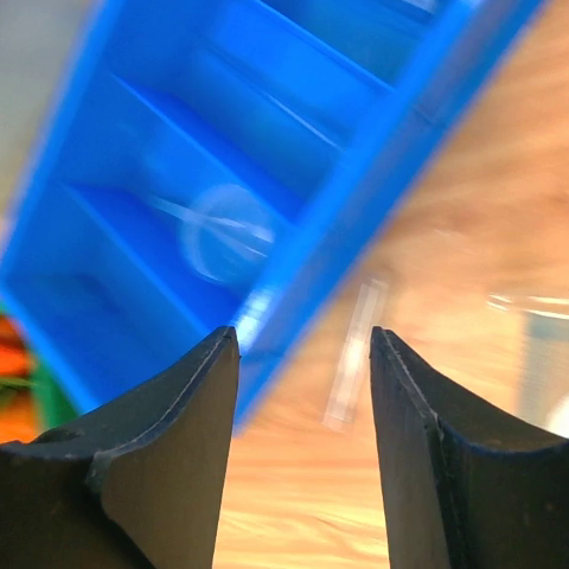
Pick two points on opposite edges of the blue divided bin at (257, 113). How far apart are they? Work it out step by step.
Actual span: about 20.3 cm
Edges: (83, 44), (365, 244)
Span in the image = sqrt((365 - 83)^2 + (244 - 44)^2) = 346 px
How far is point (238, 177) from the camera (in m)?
0.281
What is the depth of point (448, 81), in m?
0.242
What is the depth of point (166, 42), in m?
0.332
